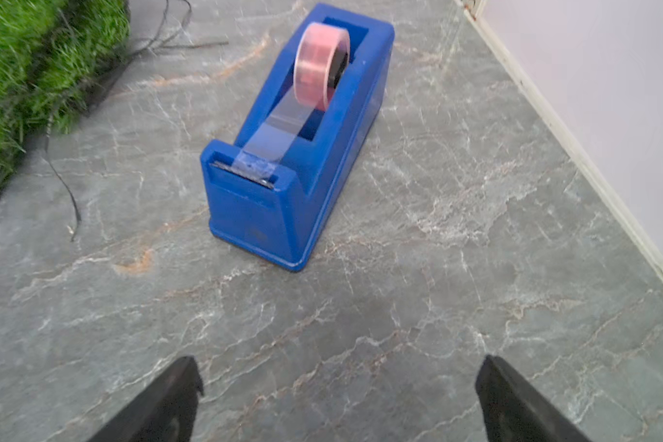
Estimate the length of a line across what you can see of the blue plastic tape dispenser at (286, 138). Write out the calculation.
Physical span ≈ 15.7 cm
Endpoints: (236, 245), (347, 11)
Span in pixels = √((347 - 236)² + (245 - 11)²) = 259 px
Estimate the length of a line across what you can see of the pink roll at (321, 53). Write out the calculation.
Physical span ≈ 4.4 cm
Endpoints: (303, 104), (332, 26)
Span in pixels = √((332 - 303)² + (104 - 26)²) = 83 px
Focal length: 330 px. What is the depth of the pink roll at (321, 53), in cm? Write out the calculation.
Depth = focal length · physical span / span in pixels = 330 · 4.4 / 83 = 17.5 cm
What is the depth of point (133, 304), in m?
0.175
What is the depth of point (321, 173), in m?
0.168
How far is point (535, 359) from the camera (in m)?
0.173
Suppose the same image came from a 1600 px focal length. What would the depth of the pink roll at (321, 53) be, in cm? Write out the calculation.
Depth = focal length · physical span / span in pixels = 1600 · 4.4 / 83 = 84.8 cm
